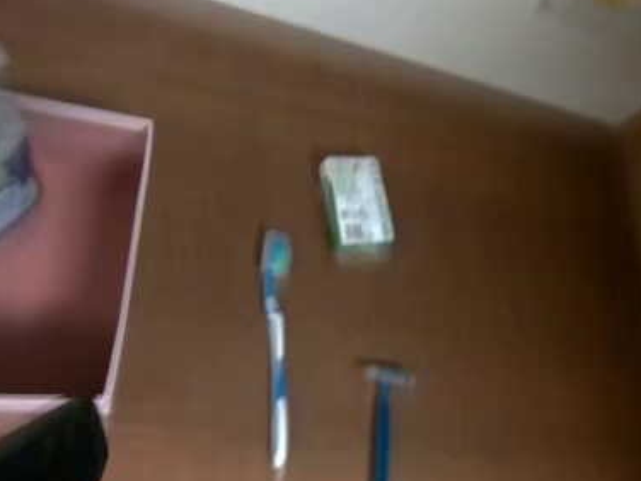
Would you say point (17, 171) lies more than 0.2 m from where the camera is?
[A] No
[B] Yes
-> B
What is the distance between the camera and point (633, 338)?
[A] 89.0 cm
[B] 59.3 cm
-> B
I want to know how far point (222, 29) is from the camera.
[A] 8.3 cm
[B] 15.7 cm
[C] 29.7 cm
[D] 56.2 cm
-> D
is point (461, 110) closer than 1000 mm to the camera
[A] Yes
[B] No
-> A
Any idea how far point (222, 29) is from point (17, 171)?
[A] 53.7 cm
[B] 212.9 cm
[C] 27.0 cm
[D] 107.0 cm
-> C
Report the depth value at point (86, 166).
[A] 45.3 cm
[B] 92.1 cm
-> A
